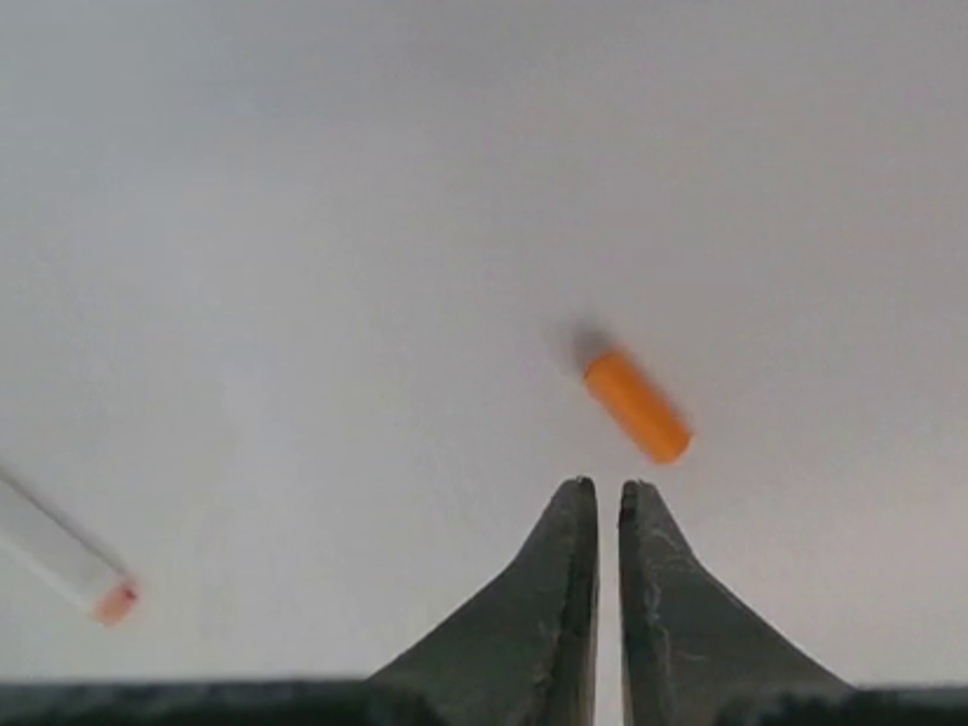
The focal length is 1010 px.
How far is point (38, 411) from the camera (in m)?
0.244
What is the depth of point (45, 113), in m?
0.228
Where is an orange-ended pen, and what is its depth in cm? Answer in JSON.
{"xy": [617, 380], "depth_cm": 24.9}
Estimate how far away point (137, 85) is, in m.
0.228
